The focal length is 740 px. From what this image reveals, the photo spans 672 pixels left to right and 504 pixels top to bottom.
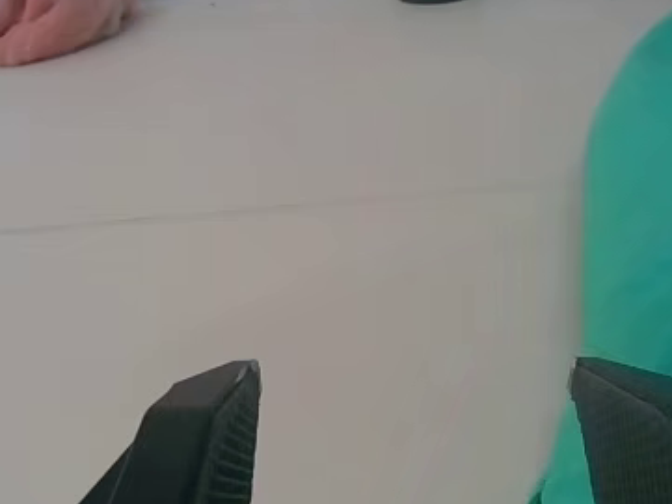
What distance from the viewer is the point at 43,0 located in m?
0.541

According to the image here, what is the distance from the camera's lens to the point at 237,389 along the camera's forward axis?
0.087 metres

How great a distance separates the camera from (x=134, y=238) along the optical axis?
0.314 m

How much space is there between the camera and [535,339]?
0.726 feet

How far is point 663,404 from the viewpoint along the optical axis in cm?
7.6

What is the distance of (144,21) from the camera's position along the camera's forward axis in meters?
0.602

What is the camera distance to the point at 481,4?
52.4cm

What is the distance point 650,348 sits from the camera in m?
0.173
